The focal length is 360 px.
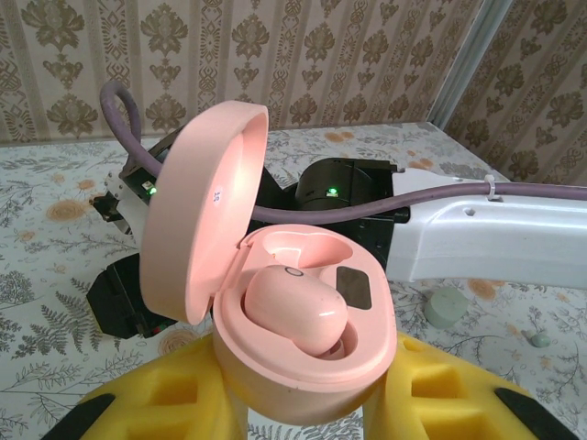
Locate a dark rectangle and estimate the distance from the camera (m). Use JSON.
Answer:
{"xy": [353, 289], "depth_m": 0.085}

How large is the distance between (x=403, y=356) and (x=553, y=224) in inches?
6.82

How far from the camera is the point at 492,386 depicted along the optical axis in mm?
62

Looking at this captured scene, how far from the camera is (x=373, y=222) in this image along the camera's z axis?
20.1 centimetres

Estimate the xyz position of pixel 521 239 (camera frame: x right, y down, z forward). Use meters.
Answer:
(0.128, 0.011, 0.201)

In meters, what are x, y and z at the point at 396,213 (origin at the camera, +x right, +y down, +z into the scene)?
(0.056, -0.004, 0.201)

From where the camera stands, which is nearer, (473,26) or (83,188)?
(83,188)

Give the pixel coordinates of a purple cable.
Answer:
(387,203)

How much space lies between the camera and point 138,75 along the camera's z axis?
1.849ft

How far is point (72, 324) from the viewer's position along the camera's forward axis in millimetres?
338

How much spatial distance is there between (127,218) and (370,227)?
199 millimetres

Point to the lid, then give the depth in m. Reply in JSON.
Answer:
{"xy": [197, 211], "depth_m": 0.060}

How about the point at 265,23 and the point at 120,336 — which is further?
the point at 265,23

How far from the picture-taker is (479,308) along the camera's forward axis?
18.65 inches

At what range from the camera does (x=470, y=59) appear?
864 millimetres

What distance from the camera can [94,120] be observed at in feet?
1.890

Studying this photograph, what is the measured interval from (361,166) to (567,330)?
0.445 meters

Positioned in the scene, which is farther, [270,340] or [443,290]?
[443,290]

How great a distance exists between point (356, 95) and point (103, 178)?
55.7cm

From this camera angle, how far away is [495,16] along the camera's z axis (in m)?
0.799

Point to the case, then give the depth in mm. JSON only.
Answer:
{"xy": [303, 362], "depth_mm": 62}
